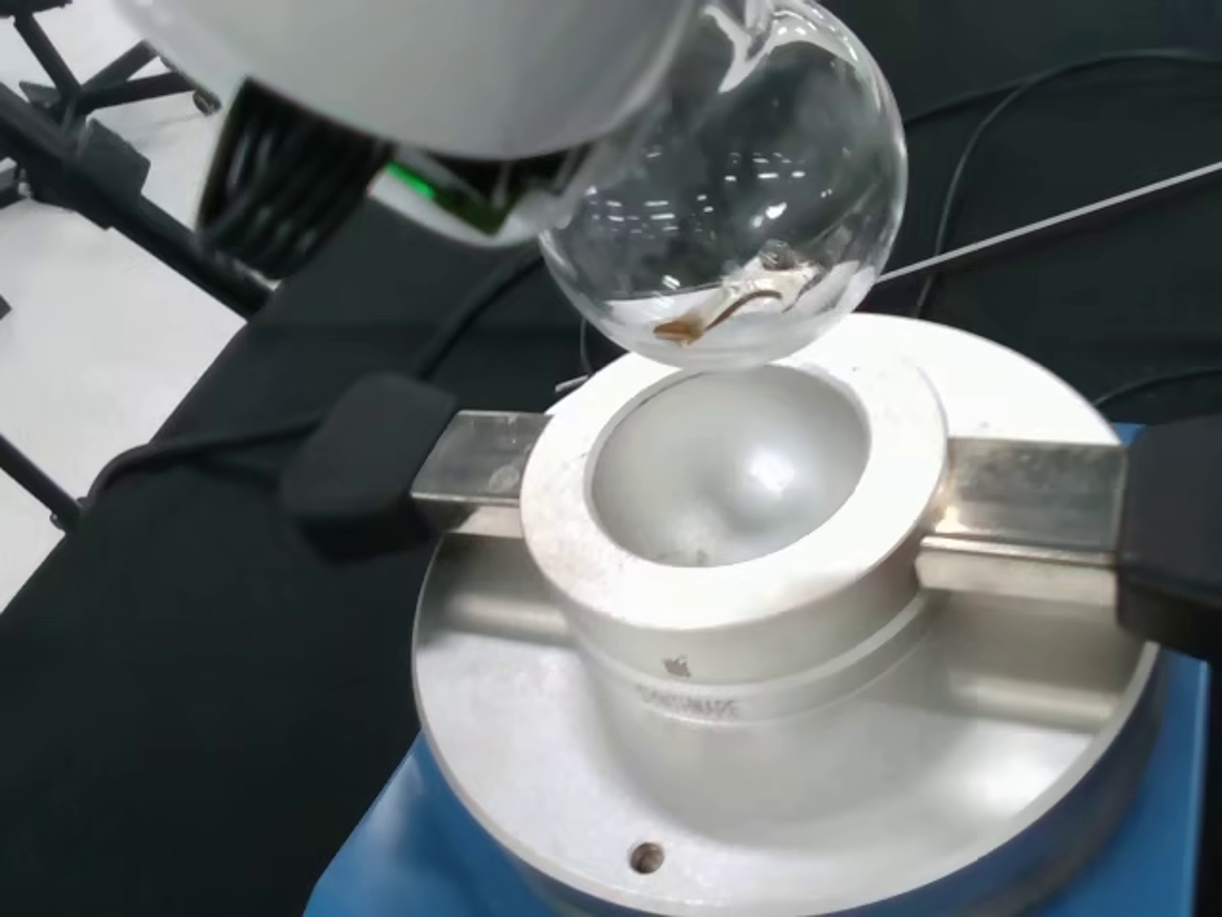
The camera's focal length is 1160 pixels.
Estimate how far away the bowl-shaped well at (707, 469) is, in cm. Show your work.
Physical size ≈ 4.8 cm
Opposite edges: (591, 483), (868, 451)
Size in the image = √((868 - 591)² + (483 - 451)²) = 279 px
Depth = focal length · physical size / size in the image = 1160 · 4.8 / 279 = 20.0 cm
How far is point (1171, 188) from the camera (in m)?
0.398
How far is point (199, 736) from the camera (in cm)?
33.5
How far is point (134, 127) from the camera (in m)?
2.528
